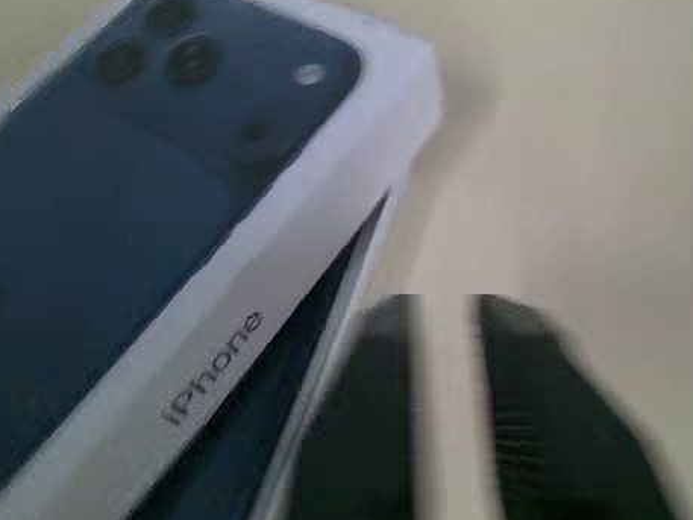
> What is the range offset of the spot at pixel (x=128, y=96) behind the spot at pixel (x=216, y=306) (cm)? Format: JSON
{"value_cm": 2.7}
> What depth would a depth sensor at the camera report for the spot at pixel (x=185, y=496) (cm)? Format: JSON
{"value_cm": 10.2}
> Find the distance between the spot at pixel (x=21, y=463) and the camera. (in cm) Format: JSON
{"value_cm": 9.4}
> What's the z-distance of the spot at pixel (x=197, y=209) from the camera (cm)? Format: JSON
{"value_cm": 10.6}
